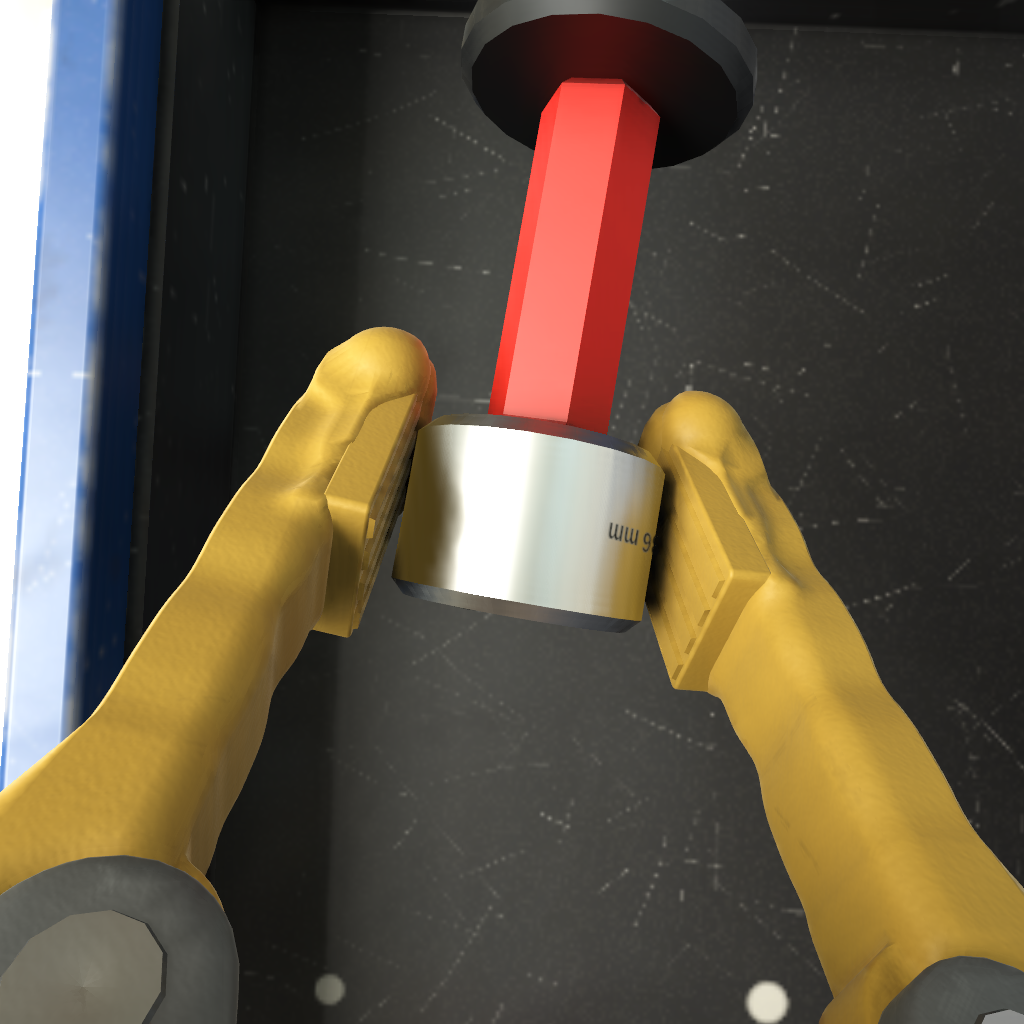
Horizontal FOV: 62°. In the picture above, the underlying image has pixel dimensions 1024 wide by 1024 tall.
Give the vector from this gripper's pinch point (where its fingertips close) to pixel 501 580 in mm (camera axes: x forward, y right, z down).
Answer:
(-31, -4, 19)

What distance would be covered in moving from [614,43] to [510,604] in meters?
0.076

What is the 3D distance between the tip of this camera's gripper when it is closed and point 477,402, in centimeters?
12.7

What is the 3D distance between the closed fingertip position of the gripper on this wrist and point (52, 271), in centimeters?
11.8

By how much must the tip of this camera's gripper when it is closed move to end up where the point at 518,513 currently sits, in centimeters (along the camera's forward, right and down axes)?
(-3.0, -0.2, 1.1)

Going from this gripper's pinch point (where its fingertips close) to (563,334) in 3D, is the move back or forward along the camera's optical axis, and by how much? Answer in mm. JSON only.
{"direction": "back", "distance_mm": 19}

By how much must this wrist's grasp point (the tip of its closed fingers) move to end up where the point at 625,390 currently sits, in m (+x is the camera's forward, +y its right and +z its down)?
(0.125, 0.032, -0.027)

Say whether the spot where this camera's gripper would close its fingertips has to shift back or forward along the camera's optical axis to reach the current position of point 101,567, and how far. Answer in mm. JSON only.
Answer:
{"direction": "forward", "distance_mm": 50}

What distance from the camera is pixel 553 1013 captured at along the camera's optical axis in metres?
0.250

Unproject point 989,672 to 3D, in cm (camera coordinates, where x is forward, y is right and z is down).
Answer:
(25.6, 14.4, 4.8)

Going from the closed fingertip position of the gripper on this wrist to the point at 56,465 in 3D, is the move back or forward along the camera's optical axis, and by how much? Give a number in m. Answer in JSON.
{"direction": "forward", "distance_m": 0.044}

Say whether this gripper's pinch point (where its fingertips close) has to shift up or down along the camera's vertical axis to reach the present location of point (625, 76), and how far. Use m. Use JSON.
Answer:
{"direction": "up", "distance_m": 0.051}

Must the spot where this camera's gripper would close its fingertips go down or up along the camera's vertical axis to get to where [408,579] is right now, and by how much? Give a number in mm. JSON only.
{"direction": "down", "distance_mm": 19}

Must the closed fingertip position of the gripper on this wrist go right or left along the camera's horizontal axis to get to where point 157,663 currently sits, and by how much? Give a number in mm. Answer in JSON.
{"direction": "left", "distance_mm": 34}

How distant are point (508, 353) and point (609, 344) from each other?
0.047 feet

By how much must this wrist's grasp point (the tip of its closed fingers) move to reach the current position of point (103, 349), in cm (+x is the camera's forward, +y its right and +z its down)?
(4.8, -9.1, -2.4)

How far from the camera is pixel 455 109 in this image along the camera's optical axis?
26.5 centimetres

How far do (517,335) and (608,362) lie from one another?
1.4 cm

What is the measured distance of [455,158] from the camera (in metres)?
0.264

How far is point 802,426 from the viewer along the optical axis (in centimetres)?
26.0
